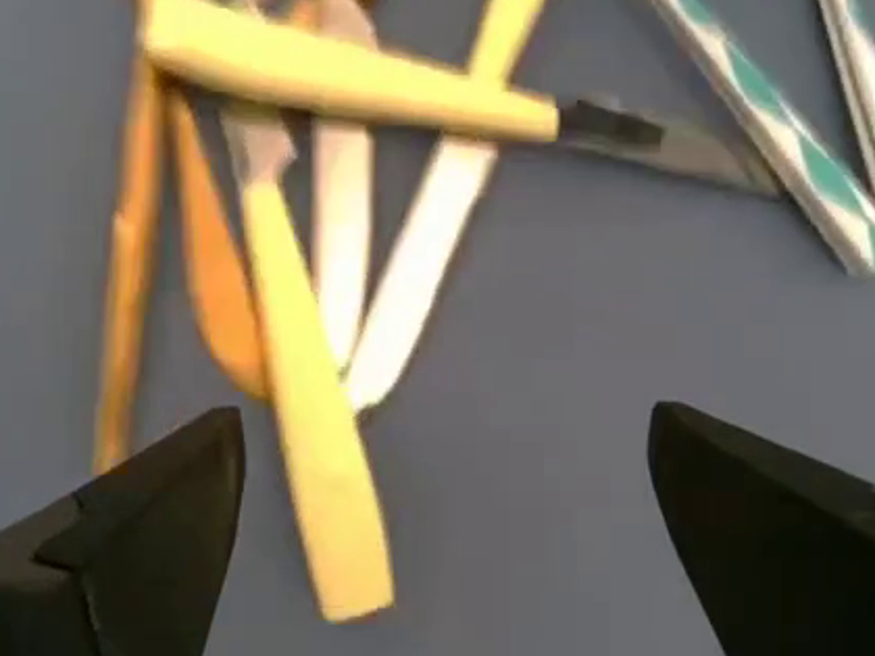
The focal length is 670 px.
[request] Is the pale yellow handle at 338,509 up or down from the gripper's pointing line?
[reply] Down
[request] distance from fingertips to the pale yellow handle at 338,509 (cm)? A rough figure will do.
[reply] ~6 centimeters
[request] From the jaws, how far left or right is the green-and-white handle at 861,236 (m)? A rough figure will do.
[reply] Right: 0.14 meters
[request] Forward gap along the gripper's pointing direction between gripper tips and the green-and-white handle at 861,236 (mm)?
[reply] ~105 millimeters
